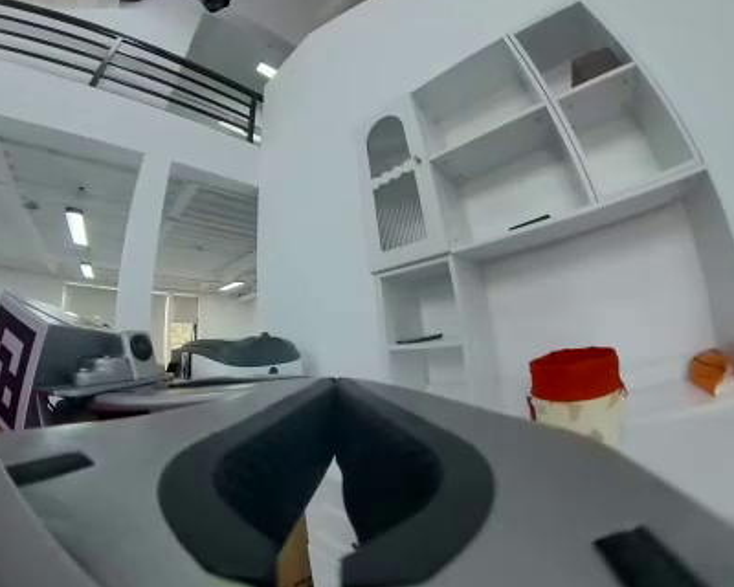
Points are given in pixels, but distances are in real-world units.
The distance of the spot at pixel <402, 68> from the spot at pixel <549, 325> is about 1.32 m.
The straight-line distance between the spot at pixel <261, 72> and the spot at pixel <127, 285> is 3.04 m.
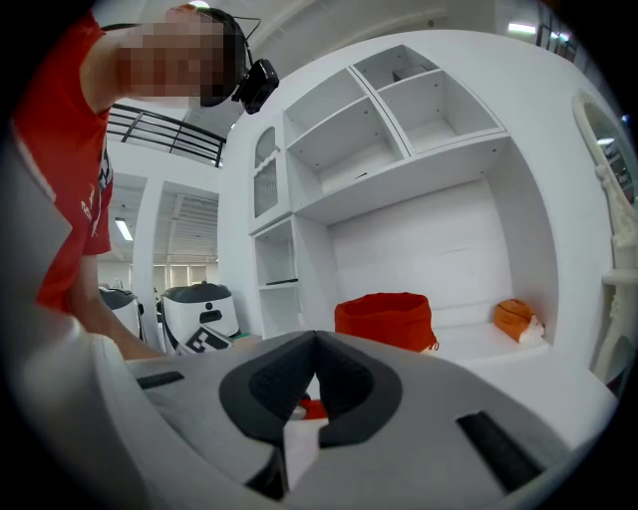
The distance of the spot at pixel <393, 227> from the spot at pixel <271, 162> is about 0.57 m.
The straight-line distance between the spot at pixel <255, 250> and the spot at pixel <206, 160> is 2.47 m.
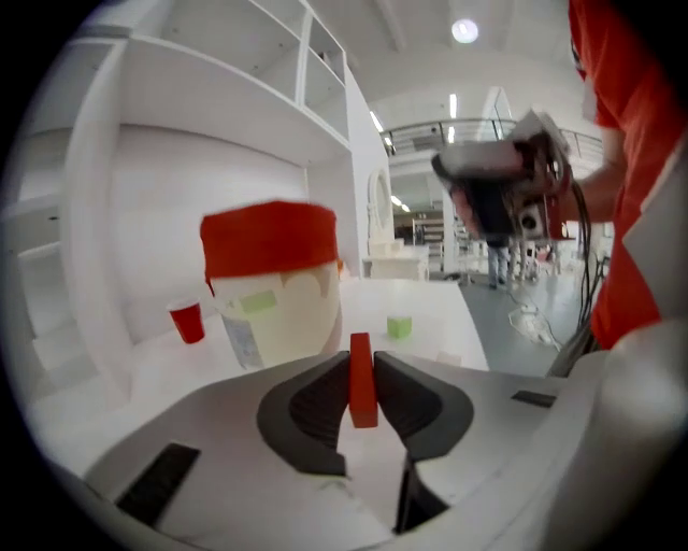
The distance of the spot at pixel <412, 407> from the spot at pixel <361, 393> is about 0.04 m.
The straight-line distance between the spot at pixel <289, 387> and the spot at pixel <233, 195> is 0.56 m.
